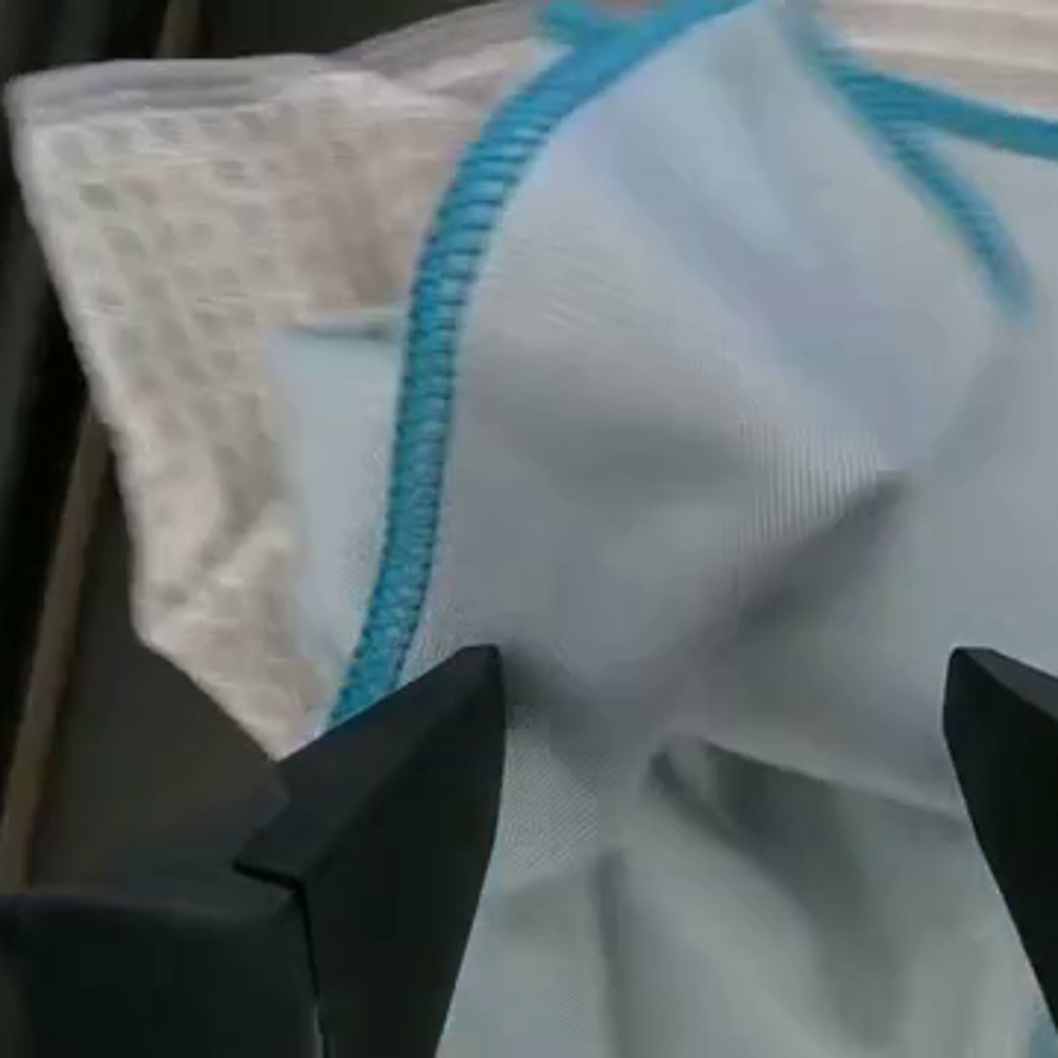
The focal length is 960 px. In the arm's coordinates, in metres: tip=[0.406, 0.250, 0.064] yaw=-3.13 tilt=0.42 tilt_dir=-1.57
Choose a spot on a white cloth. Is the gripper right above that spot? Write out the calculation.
White cloth: at (207, 327)
Spot straight below the gripper: (716, 678)
Gap right in the image ≈ -0.080 m
Gap up in the image ≈ 0.056 m
Image right, in the arm's axes = (cos(yaw), sin(yaw)) = (cos(-3.13), sin(-3.13)) = (-1.000, -0.012)
Image up, in the arm's axes = (-sin(yaw), cos(yaw)) = (0.012, -1.000)
Move = gap right × image right + gap up × image up = -0.080 × (-1.000, -0.012) + 0.056 × (0.012, -1.000) = (0.081, -0.055) m
New position = tip + move = (0.406, 0.250) + (0.081, -0.055) = (0.487, 0.195) m
Distance to move = √(0.081² + (-0.055)²) = 0.098 m
Lined up (within 0.02 m)? 0.098 ≥ 0.02, so no
